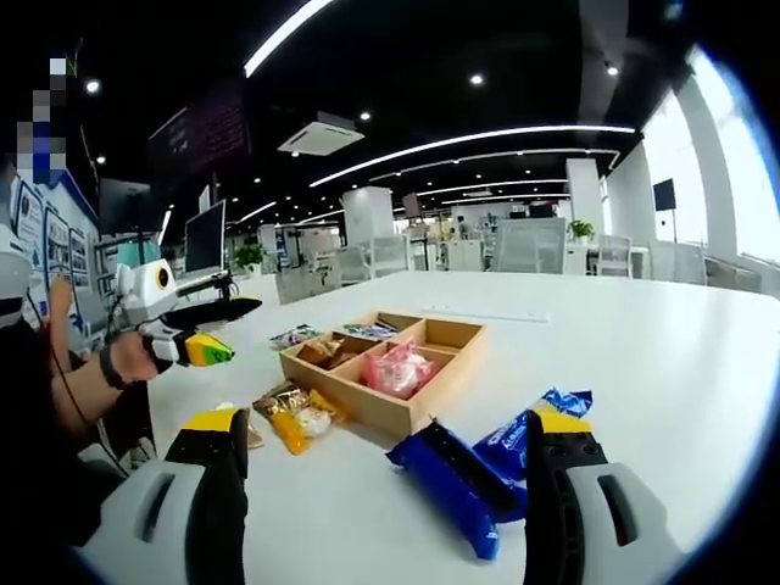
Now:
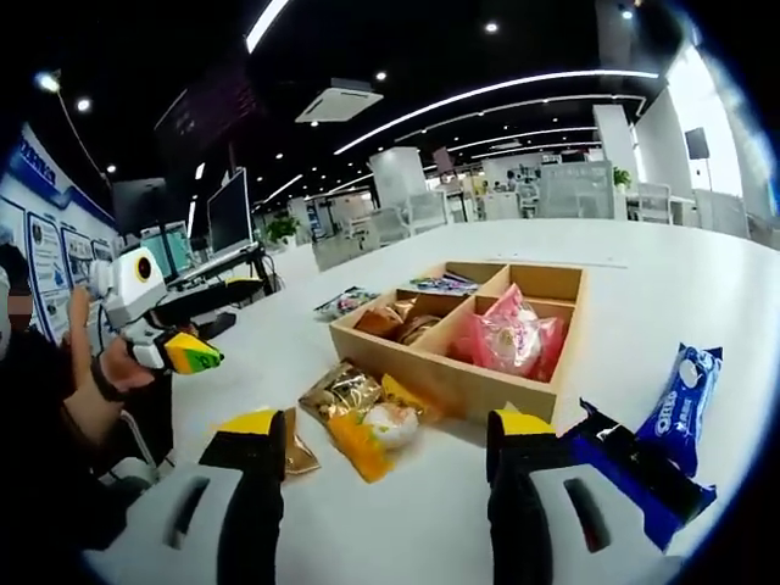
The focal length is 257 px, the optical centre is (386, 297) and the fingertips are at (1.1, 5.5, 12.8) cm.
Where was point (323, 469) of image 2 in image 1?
[266, 446]
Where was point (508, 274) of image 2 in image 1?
[424, 326]
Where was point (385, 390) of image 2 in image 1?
[311, 399]
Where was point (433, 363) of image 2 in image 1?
[343, 384]
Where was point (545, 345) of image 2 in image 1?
[421, 379]
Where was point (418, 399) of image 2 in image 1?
[331, 406]
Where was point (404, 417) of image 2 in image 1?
[321, 416]
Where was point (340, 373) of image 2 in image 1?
[284, 387]
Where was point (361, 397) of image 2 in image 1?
[296, 404]
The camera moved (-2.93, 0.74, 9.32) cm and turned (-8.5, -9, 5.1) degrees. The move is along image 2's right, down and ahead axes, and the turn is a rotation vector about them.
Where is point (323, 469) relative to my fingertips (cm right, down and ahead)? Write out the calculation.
Match in image 1: (266, 446)
Lens distortion: too large to triangulate
Depth by eye ≈ 13.8 cm
Right of the camera ≈ -4.2 cm
Down from the camera ≈ 11.4 cm
From the fingertips = (right, down, depth) - fingertips = (-4.2, 11.4, 13.8) - (1.1, 5.5, 12.8) = (-5.3, 5.9, 1.0) cm
Between the fingers? no
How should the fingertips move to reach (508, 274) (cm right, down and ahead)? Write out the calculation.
Match in image 1: (424, 326)
Lens distortion: too large to triangulate
Depth by eye ≈ 28.5 cm
Right of the camera ≈ 14.8 cm
Down from the camera ≈ -2.7 cm
From the fingertips = (right, down, depth) - fingertips = (14.8, -2.7, 28.5) - (1.1, 5.5, 12.8) = (13.7, -8.2, 15.7) cm
Between the fingers? no
